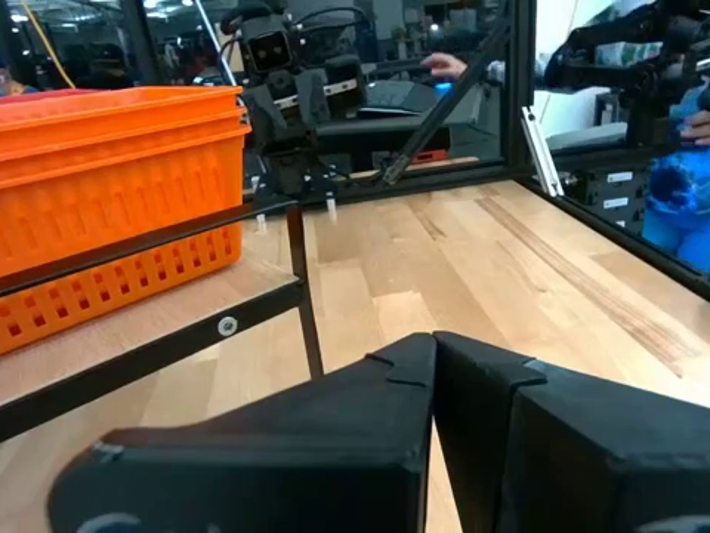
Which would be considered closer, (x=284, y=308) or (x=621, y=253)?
(x=284, y=308)

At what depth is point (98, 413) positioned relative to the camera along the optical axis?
38.3 centimetres

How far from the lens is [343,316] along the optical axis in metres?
0.463

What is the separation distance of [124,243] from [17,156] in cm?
3.9

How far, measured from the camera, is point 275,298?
0.196m

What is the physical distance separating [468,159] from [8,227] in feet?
2.642

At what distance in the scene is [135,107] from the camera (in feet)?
0.561

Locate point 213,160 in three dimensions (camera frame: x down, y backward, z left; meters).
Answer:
(-0.042, -0.194, 0.055)

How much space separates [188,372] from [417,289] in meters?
0.230

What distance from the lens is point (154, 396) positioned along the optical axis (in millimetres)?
392

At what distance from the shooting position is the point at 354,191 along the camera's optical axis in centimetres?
77.3

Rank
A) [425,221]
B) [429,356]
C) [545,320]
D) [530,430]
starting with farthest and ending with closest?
[425,221]
[545,320]
[429,356]
[530,430]

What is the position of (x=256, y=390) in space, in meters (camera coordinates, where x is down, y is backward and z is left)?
(0.097, -0.381, 0.077)

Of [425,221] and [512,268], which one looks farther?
[425,221]

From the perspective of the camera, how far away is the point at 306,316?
0.211 meters

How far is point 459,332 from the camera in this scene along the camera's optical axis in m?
0.413

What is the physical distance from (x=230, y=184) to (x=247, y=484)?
0.174 metres

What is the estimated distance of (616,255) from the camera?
0.509 m

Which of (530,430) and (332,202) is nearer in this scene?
(530,430)

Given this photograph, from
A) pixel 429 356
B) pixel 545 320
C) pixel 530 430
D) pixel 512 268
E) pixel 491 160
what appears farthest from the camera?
pixel 491 160

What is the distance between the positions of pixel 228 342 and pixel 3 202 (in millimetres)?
309

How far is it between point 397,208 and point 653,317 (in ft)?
1.345

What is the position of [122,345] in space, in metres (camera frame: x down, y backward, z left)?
(0.028, -0.171, 0.081)
